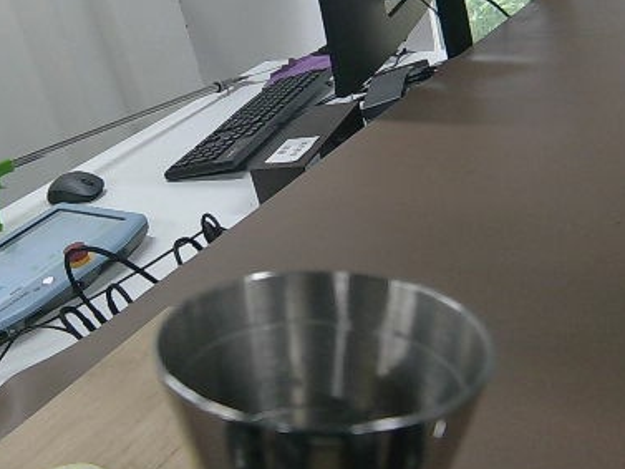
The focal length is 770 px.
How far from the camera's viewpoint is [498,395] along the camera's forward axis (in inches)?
18.77

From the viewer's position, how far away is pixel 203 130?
1.428m

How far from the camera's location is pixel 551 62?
39.14 inches

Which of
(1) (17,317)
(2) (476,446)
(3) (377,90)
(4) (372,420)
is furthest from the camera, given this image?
(3) (377,90)

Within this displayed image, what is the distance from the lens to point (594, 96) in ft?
2.814

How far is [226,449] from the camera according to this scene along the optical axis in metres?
0.100

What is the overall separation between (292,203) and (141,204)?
441mm

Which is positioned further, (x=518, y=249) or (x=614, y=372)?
(x=518, y=249)

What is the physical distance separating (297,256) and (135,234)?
388mm

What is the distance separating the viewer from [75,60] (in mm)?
2503

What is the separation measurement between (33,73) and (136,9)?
542 millimetres

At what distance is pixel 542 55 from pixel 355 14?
25.5 cm

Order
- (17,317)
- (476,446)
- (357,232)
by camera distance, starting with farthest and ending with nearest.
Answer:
(17,317), (357,232), (476,446)

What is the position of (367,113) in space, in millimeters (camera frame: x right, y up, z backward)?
(83, 183, -1167)

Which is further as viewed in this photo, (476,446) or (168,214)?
(168,214)

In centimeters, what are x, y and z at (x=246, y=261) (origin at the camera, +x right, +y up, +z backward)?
(-6.0, -2.4, -69.8)

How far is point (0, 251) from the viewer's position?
1058 millimetres

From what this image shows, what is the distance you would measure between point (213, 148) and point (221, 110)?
29.3 centimetres

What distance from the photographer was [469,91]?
37.95 inches

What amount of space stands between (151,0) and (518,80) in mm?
1683

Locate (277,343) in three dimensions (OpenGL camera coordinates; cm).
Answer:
(-0.6, -1.8, -13.0)

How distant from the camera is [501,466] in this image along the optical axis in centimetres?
42.8

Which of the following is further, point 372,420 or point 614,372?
point 614,372
